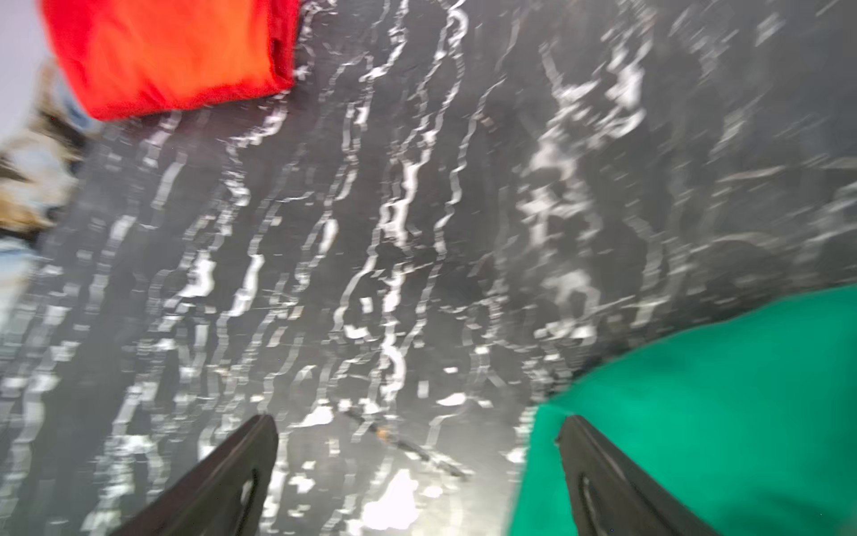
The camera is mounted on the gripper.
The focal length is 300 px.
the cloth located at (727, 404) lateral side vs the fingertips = right
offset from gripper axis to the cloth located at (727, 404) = 0.154 metres to the right / 0.039 metres down
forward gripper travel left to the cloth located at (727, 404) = 0.041 metres
